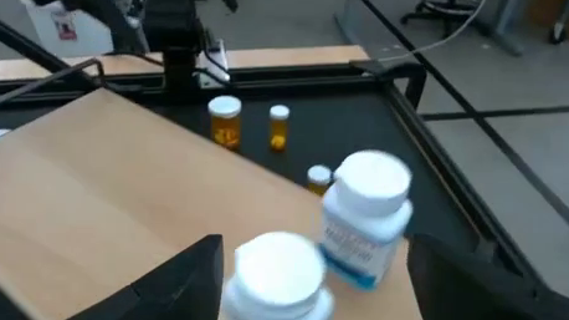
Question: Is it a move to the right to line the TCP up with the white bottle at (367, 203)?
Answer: yep

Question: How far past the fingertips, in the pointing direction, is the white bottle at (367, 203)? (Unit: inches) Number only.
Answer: 4.1

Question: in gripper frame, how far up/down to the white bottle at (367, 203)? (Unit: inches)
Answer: 1.3 down

